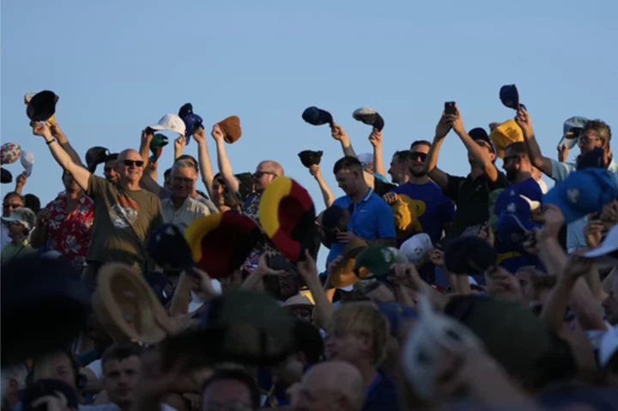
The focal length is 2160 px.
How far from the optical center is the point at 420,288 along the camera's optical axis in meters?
12.0

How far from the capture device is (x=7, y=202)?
2280 centimetres

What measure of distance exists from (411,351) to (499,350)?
133 centimetres

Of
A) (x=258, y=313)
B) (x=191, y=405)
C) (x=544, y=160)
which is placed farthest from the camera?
(x=544, y=160)

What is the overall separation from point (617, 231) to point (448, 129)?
840 centimetres

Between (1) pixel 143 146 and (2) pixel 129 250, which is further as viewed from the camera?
(1) pixel 143 146

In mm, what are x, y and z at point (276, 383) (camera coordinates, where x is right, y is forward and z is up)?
(-161, 10781, -888)

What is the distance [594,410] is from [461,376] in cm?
38

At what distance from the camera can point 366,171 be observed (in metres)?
20.7

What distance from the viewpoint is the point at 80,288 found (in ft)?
20.4

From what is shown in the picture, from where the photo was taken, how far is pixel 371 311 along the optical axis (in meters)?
10.1

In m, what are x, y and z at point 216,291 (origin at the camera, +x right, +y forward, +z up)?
(-0.56, 13.01, -0.52)

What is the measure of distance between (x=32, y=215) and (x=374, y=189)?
3.80 metres

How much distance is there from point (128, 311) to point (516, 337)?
438 centimetres

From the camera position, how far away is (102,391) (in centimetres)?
1176

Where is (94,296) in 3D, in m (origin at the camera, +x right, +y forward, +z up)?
(-1.02, 10.25, -0.43)

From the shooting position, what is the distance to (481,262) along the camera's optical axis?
1116 centimetres

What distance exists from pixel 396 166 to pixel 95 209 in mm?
4000

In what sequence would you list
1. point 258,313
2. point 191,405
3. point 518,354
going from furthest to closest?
point 191,405 → point 258,313 → point 518,354

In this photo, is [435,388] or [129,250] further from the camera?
[129,250]

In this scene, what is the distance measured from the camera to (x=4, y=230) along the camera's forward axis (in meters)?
21.9

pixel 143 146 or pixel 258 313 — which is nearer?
pixel 258 313

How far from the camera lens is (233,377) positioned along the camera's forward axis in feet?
26.8
